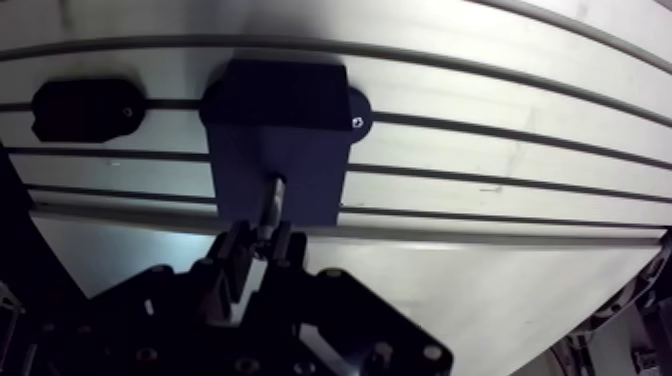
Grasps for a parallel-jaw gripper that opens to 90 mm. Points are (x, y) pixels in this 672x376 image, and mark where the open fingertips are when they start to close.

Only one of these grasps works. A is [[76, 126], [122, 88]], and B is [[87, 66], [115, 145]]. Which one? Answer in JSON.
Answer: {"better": "B", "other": "too_narrow"}

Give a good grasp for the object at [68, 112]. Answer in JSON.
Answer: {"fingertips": [[72, 65], [97, 147]]}

